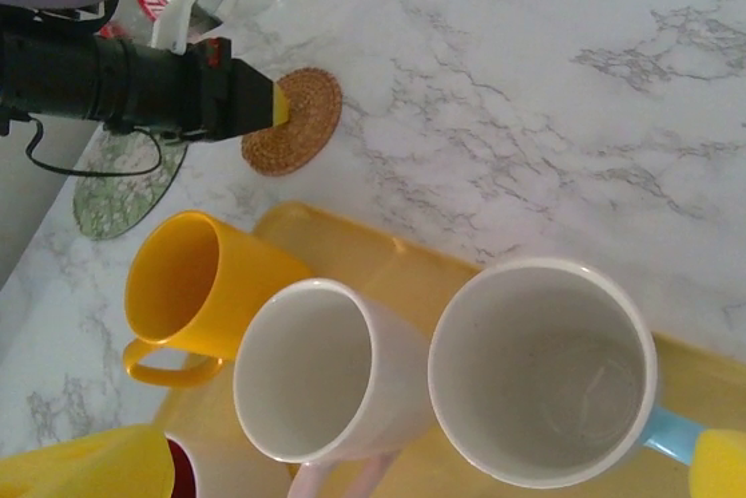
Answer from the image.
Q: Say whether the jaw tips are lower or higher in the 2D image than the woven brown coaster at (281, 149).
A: Lower.
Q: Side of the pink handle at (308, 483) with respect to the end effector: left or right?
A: Left.
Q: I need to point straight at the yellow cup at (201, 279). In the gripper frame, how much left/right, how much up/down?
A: Left: 15.4 cm, down: 9.1 cm.
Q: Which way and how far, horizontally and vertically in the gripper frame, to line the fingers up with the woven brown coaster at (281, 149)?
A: Left: 13.1 cm, down: 3.8 cm.
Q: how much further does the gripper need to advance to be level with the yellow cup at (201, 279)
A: Approximately 23.8 cm.
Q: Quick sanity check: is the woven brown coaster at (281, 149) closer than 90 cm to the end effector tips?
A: Yes.
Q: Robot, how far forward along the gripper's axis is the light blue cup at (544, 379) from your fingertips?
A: Approximately 15.5 cm.
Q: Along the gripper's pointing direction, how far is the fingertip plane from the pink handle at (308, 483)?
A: Approximately 9.6 cm.
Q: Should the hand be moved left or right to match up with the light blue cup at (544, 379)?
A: Right.
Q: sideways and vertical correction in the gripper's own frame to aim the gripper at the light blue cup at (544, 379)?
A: Right: 6.0 cm, down: 10.6 cm.
